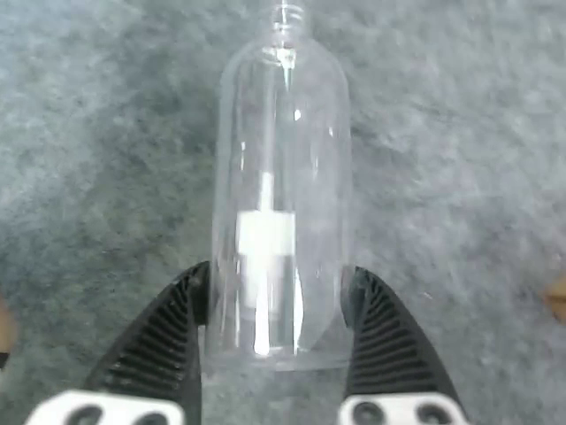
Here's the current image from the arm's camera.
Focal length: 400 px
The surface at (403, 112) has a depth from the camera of 7 inches.
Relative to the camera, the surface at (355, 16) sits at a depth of 7 inches.
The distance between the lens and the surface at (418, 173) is 7 inches.
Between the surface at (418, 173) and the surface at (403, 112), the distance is 1 inch.
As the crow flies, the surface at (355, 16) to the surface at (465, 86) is 2 inches.
